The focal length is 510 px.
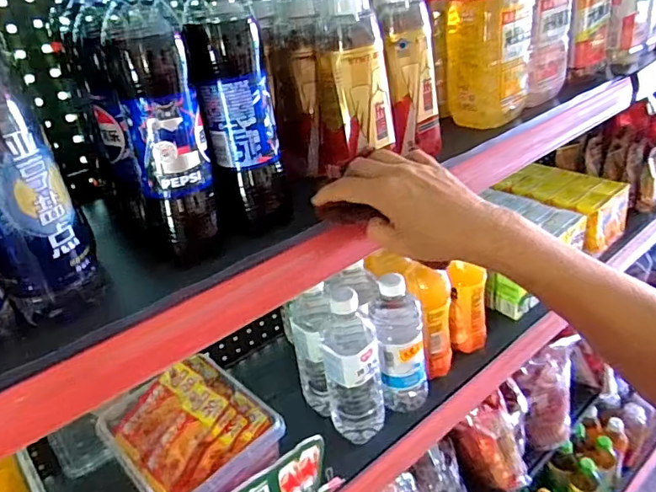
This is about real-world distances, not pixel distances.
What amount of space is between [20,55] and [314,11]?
0.307 metres

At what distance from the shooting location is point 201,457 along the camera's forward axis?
0.569m

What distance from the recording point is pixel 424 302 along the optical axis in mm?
703

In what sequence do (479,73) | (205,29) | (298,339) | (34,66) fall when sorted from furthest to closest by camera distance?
(298,339) > (479,73) > (34,66) > (205,29)

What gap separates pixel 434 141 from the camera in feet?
1.848

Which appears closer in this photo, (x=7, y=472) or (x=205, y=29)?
(x=205, y=29)

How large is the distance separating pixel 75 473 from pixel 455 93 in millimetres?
695

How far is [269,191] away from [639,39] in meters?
0.727

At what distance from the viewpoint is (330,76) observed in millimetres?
471

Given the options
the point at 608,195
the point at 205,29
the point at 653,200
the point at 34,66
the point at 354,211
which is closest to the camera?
the point at 205,29

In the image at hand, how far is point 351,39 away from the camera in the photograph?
467 millimetres

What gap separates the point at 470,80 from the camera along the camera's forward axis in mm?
608

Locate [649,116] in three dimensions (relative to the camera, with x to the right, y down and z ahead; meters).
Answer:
(0.764, -0.310, 1.213)

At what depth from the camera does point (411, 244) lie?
41.1cm

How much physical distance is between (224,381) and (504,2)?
0.561 meters

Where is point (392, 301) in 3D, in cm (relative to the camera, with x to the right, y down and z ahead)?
(8.2, 6.8, 66.4)

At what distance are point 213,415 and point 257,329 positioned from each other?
10.86 inches

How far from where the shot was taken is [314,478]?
593 mm

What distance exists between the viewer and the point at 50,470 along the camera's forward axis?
69.5cm

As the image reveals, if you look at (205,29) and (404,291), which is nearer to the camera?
(205,29)

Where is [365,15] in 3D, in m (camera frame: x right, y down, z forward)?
(0.035, -0.215, 0.464)

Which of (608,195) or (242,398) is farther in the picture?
(608,195)

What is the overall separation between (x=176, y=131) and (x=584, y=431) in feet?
4.730
